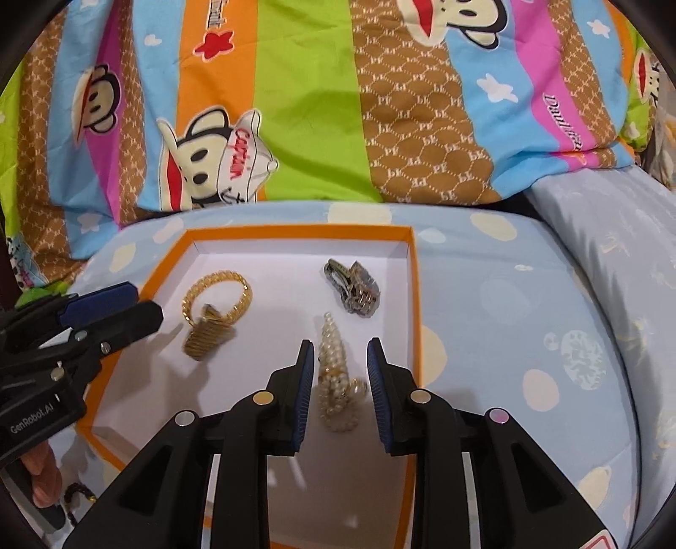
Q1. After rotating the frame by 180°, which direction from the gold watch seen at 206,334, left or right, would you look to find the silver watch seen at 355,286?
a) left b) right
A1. a) left

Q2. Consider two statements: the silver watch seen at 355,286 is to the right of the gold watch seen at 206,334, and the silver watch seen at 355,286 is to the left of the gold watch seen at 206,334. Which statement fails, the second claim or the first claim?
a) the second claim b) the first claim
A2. a) the second claim

